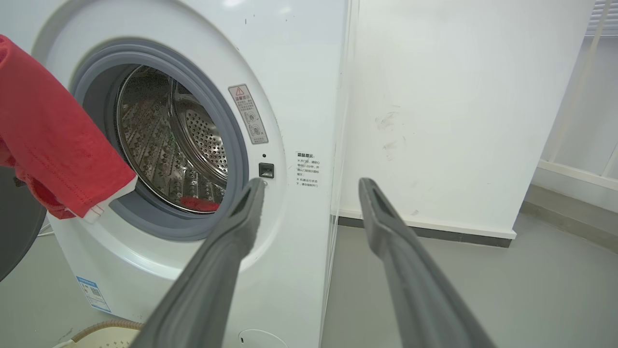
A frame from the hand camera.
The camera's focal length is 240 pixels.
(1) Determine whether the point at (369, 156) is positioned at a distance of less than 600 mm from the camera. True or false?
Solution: false
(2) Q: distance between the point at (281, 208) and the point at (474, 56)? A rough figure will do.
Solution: ~785 mm
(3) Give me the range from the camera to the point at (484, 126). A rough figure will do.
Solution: ~789 mm
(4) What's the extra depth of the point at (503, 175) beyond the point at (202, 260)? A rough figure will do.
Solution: ~761 mm
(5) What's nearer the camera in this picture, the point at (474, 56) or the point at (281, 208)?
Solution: the point at (281, 208)
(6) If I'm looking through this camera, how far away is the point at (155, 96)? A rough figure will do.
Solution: ~656 mm
